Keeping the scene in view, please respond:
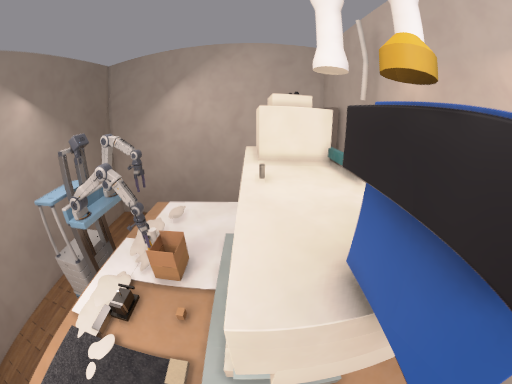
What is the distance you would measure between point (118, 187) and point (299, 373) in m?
1.112

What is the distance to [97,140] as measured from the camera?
2338 millimetres

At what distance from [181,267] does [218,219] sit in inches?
24.38

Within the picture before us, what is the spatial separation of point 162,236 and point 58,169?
2.058m

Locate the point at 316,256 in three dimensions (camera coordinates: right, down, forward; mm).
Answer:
(83, 89, 256)

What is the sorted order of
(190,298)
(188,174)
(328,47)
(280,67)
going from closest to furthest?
(328,47), (190,298), (280,67), (188,174)

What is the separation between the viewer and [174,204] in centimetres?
175.4

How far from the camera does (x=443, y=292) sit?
0.070 m

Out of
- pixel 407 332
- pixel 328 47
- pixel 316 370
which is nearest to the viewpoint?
pixel 407 332

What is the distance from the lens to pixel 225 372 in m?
0.426

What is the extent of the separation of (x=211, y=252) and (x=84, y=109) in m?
2.779

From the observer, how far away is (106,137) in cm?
109.6

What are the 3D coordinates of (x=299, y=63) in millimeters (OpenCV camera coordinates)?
(622, -1838, 2404)

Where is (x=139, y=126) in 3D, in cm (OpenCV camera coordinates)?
(-183.1, -103.0, 265.7)

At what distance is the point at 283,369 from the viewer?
0.206 meters

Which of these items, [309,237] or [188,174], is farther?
[188,174]

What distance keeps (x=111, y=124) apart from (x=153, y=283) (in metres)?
3.021

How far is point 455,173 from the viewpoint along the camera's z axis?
1.81 inches

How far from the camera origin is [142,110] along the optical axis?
256.8 centimetres

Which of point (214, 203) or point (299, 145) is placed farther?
point (214, 203)

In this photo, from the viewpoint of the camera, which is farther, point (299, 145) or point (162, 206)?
point (162, 206)

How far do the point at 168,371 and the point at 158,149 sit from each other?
295.3 cm

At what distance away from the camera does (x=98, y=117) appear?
2.279m
